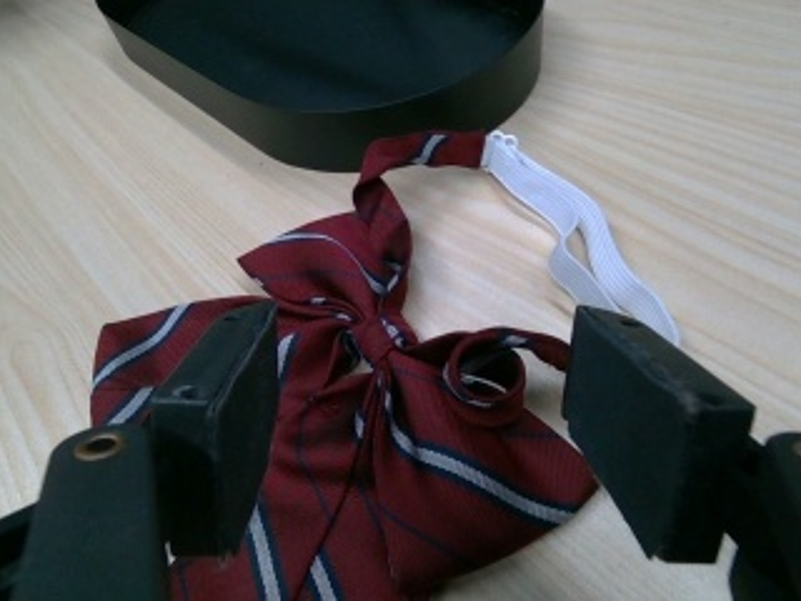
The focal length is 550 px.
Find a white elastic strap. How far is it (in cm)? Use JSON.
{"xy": [604, 284], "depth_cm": 16.8}
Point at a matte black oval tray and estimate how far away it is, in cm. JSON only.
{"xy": [321, 73], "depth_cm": 27.7}
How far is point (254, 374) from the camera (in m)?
0.081
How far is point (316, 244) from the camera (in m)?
0.186
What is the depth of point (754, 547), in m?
0.061
